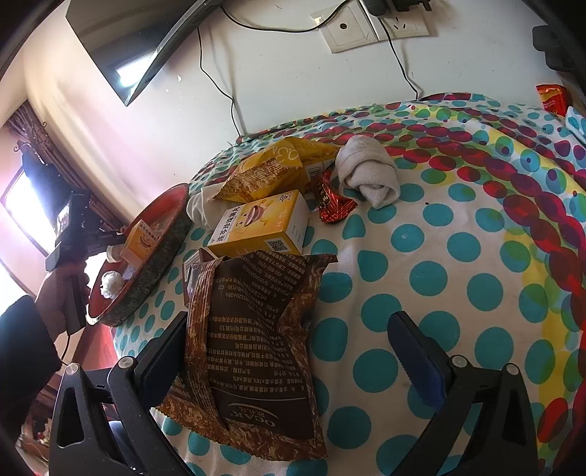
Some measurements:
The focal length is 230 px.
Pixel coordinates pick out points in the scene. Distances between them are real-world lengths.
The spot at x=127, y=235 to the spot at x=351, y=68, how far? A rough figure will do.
Approx. 60 cm
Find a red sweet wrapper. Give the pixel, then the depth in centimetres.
x=332, y=204, 18 cm
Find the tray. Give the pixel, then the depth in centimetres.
x=153, y=277, 26 cm
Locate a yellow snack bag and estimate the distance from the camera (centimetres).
x=271, y=171, 19 cm
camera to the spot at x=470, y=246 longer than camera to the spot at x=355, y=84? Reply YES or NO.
NO
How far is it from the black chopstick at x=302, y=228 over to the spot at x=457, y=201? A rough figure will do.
Not found
